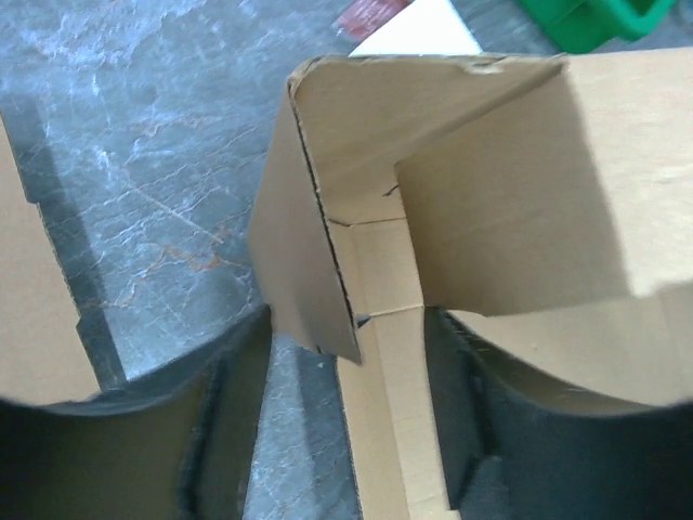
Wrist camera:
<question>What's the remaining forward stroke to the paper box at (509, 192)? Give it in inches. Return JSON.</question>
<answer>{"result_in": 0.3}</answer>
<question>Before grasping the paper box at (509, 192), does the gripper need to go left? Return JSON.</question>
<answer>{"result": false}</answer>
